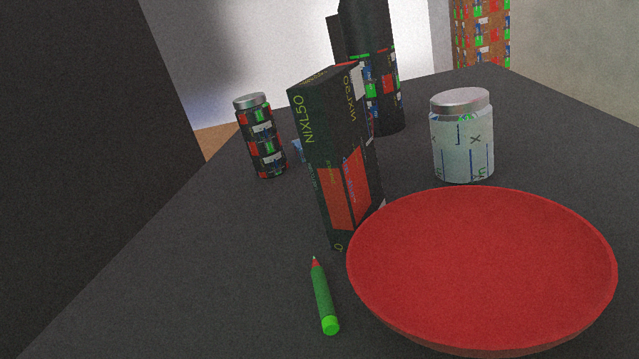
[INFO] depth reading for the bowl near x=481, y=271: 29.8 centimeters.
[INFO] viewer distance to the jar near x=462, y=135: 39.9 centimeters.
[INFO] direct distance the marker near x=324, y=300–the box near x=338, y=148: 13.6 centimeters.
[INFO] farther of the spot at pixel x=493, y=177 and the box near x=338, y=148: The spot at pixel x=493, y=177.
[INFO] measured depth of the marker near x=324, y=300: 29.9 centimeters.
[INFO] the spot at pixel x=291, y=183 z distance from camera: 56.6 centimeters.
